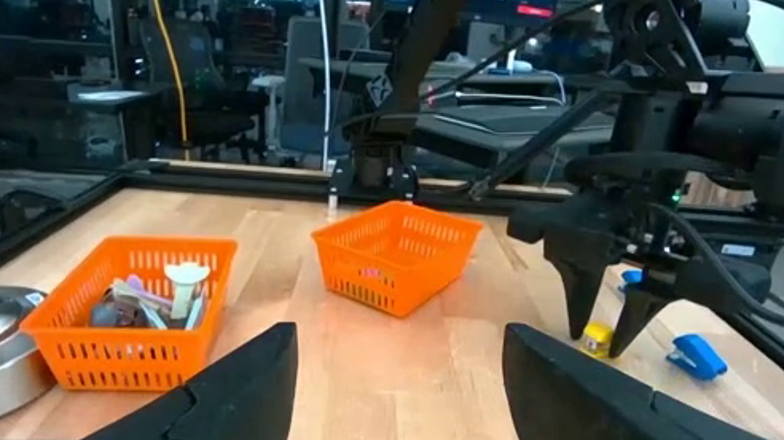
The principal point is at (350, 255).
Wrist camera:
Estimate the blue stapler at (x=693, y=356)'s position minus the fingertip point, component-wise along the camera axes x right, y up, z backward, in mm. (270, -63, -307)
